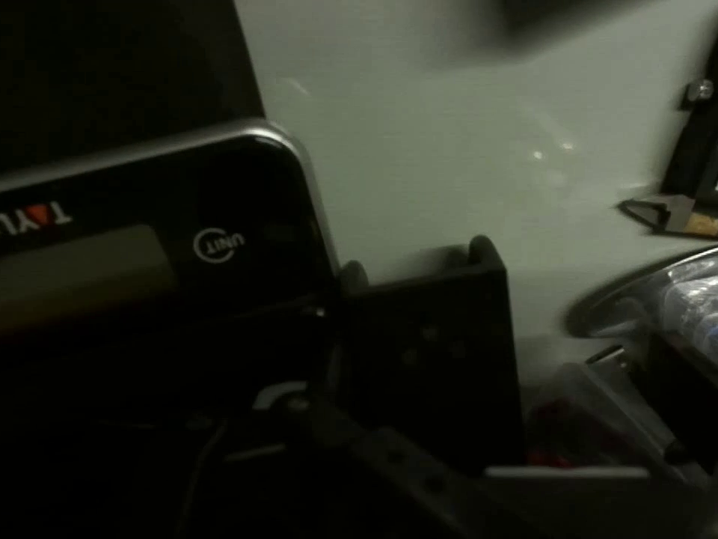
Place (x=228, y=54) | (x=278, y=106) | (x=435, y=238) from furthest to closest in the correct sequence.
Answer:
1. (x=435, y=238)
2. (x=278, y=106)
3. (x=228, y=54)

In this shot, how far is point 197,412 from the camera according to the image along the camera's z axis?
175 mm

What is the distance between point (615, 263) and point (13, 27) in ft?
0.602

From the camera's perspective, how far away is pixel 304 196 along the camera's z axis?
0.153 metres

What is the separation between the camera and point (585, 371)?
19.0 cm

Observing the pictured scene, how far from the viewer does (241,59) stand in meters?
0.142

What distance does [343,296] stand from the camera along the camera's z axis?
0.512 feet

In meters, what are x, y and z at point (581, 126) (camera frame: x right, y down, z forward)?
(0.068, -0.044, 0.164)

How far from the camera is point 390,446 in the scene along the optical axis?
9.3cm

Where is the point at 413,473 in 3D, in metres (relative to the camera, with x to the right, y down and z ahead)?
(0.009, 0.032, 0.086)

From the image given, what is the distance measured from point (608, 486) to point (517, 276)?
0.105 metres

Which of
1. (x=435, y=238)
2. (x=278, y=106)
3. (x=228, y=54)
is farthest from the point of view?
(x=435, y=238)

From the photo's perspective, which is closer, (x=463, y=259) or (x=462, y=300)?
(x=462, y=300)

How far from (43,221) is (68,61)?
41 mm

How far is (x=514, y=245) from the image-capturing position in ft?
0.599

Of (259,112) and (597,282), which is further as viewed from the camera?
(597,282)

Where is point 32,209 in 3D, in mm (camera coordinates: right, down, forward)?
(-82, -15, 145)

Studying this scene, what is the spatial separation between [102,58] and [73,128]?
0.062ft

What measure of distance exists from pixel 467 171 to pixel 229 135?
7.3cm

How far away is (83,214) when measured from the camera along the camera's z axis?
0.147 m

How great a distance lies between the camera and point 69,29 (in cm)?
13.3

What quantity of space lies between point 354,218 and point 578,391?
3.95 inches

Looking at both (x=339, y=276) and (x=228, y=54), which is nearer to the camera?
(x=228, y=54)
